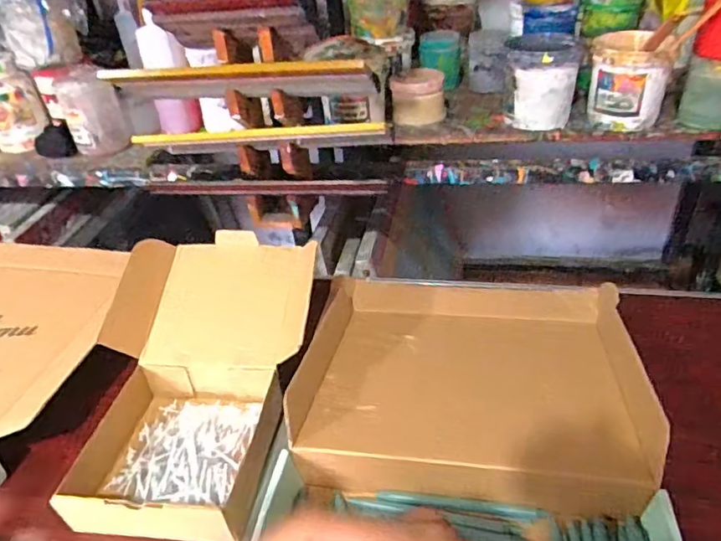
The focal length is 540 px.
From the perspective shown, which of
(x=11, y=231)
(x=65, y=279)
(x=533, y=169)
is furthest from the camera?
(x=11, y=231)

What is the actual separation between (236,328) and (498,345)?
29.3 centimetres

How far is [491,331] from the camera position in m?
0.636

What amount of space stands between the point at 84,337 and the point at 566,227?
4.540 feet

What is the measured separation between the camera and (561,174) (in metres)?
0.816

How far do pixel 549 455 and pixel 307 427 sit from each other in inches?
8.33

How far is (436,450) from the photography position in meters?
0.472

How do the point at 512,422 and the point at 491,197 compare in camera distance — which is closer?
the point at 512,422

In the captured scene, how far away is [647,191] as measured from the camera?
60.74 inches

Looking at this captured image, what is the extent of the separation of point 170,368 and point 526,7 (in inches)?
32.63

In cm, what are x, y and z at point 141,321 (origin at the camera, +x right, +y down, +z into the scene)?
(-23.9, 5.5, 59.6)

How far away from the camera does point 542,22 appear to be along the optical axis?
3.042 ft

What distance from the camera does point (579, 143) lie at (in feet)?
2.771

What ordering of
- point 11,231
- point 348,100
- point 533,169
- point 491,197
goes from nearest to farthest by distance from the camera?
point 533,169
point 348,100
point 11,231
point 491,197

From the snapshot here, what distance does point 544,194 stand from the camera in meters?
1.568

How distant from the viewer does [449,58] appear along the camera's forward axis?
1049mm

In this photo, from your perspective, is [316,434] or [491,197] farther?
[491,197]

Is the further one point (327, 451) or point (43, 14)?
point (43, 14)

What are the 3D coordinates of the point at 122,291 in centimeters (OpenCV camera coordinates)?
(-26.0, 2.3, 59.6)

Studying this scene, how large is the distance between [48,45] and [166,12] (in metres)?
0.328

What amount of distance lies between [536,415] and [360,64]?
43.3cm

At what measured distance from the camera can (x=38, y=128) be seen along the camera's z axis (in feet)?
3.257

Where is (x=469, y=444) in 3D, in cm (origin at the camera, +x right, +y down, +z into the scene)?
(9.6, 15.2, 47.8)
